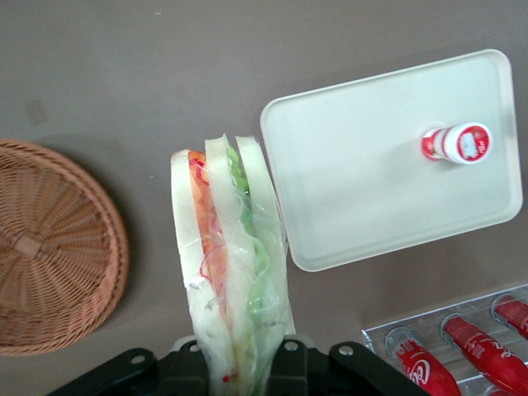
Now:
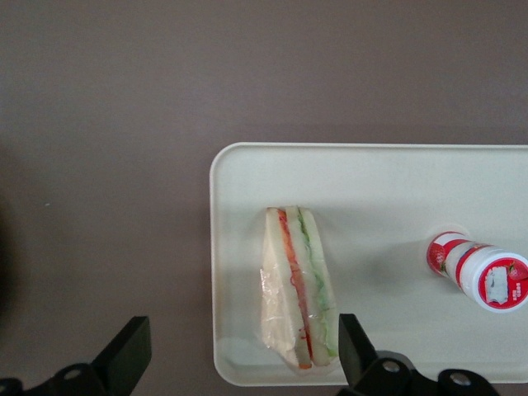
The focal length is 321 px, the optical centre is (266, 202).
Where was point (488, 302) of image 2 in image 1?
[466, 158]
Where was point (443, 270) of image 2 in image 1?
[433, 152]
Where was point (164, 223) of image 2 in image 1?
hidden
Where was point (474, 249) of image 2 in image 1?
[450, 128]
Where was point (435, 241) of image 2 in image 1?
[424, 136]
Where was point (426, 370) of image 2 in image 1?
[438, 230]
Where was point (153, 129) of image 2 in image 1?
[213, 105]
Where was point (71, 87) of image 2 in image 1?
[150, 89]
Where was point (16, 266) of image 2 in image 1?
[140, 226]
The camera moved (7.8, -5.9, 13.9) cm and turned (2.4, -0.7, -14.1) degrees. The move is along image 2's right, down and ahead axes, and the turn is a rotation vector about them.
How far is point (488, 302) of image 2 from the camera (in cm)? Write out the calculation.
Match in image 1: (466, 158)
Lens distortion: small
With the camera's turn undone = (466, 158) rotated by (-2.4, 0.7, 14.1) degrees = (474, 222)
Parallax in y = 222 − 302 = -80 px
Pixels from centre = 222 − 202 = 20 px
Depth = (focal length × move down − pixels from centre × move ahead) ÷ parallax = (321 × (-5.9) − 20 × 13.9) ÷ (-80) = (-1893.9 − 278) ÷ (-80) = -2171.9 ÷ (-80) = 27.1 cm
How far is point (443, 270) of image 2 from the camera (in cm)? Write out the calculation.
Match in image 1: (433, 152)
Lens distortion: small
With the camera's turn undone = (433, 152) rotated by (-2.4, 0.7, 14.1) degrees = (443, 208)
Parallax in y = 208 − 270 = -62 px
Pixels from centre = 208 − 202 = 6 px
Depth = (focal length × move down − pixels from centre × move ahead) ÷ parallax = (321 × (-5.9) − 6 × 13.9) ÷ (-62) = (-1893.9 − 83.4) ÷ (-62) = -1977.3 ÷ (-62) = 31.9 cm
